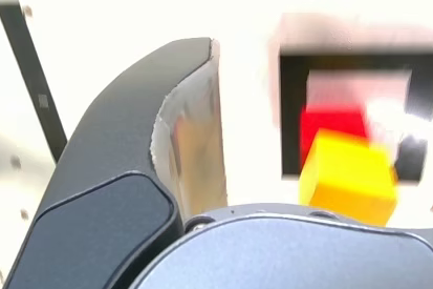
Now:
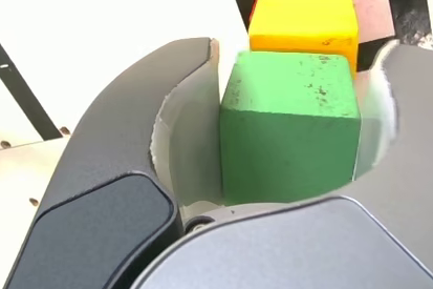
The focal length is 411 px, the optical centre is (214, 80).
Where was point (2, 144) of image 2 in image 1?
[12, 159]
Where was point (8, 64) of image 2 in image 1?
[47, 95]
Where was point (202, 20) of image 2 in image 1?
[246, 113]
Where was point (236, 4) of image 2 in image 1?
[280, 109]
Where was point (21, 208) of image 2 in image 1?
[9, 216]
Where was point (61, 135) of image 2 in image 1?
hidden
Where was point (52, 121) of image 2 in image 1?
hidden
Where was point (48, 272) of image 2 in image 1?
on the gripper
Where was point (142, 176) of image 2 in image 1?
on the gripper
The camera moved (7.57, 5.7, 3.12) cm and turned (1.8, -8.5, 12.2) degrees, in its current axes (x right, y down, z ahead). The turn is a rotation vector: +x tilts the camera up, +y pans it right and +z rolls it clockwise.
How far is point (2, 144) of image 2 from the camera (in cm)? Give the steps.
Same point in image 1: (12, 159)
Lens distortion: small
With the camera's turn undone = (12, 159) rotated by (-1.8, 8.5, -12.2) degrees = (102, 200)
Parallax in x = 102 - 2 = 100 px
Pixels from centre = 102 - 214 = -112 px
Depth = (focal length · move right - pixels from centre · move ahead) / parallax = (411 · 7.57 - (-112) · 3.12) / 100 = (3111.27 - (-349.44)) / 100 = 3460.71 / 100 = 34.6 cm
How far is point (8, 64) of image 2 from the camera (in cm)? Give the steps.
Same point in image 1: (47, 95)
Lens distortion: small
With the camera's turn undone = (47, 95) rotated by (-1.8, 8.5, -12.2) degrees = (122, 134)
Parallax in x = 122 - 8 = 114 px
Pixels from centre = 122 - 214 = -92 px
Depth = (focal length · move right - pixels from centre · move ahead) / parallax = (411 · 7.57 - (-92) · 3.12) / 114 = (3111.27 - (-287.04)) / 114 = 3398.31 / 114 = 29.8 cm
